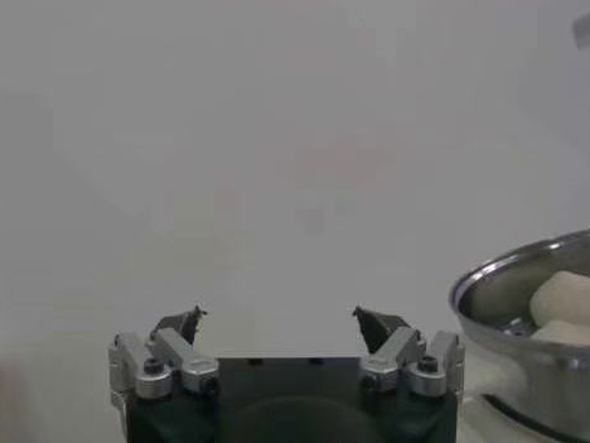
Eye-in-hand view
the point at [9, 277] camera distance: 62.3 centimeters
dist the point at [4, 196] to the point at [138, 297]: 26.3 centimeters
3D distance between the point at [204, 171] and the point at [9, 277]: 36.1 centimeters
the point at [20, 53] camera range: 59.1 centimeters
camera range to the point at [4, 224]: 61.4 centimeters
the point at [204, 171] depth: 62.6 centimeters
